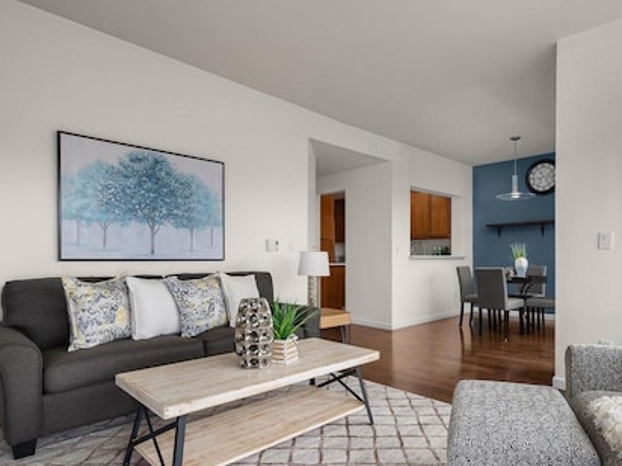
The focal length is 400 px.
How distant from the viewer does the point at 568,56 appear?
2832 millimetres

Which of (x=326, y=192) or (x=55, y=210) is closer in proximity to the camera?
(x=55, y=210)

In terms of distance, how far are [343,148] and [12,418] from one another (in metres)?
3.99

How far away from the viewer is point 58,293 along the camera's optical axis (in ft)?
9.00

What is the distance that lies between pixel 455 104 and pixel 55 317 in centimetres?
399

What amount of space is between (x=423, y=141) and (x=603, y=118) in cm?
300

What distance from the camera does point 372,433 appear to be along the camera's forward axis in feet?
7.02

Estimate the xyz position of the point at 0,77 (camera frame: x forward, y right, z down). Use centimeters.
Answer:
(289, -192, -97)

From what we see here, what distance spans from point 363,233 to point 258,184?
2.30 metres

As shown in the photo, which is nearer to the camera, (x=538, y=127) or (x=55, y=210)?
(x=55, y=210)

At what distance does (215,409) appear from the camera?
261 cm

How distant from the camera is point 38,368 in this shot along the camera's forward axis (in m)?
2.14

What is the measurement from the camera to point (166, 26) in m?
3.13

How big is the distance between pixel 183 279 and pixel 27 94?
1.57 m

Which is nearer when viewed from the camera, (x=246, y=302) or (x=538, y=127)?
(x=246, y=302)

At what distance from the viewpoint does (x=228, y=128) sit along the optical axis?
3924 millimetres

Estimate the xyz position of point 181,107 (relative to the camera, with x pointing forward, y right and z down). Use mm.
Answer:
(3650, -1060, -1053)

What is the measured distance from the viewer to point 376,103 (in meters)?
4.29

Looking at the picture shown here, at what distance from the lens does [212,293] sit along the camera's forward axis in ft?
10.0

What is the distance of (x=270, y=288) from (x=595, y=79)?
309 centimetres

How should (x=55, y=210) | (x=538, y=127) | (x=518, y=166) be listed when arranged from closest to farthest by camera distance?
(x=55, y=210) → (x=538, y=127) → (x=518, y=166)

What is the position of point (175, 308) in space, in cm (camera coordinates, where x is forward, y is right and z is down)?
(288, -91, 53)

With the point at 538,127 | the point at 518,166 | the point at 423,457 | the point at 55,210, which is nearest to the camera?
the point at 423,457
